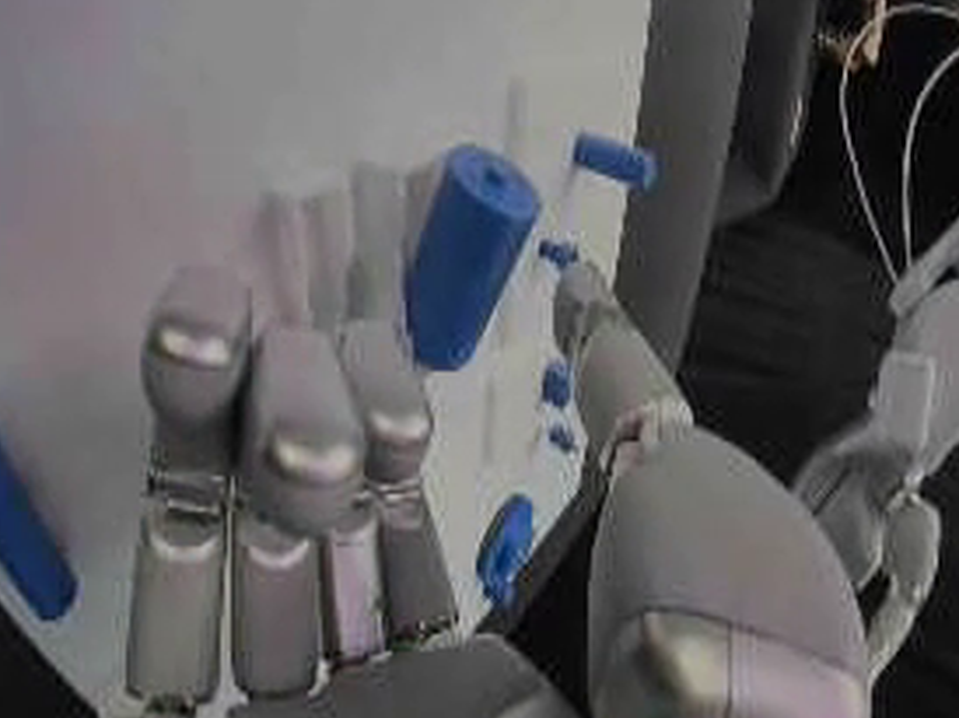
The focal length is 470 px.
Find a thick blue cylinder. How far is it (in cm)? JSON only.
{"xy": [474, 250], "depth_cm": 15.0}
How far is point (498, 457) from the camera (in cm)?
30.3
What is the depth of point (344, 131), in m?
0.136
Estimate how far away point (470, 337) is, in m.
0.171
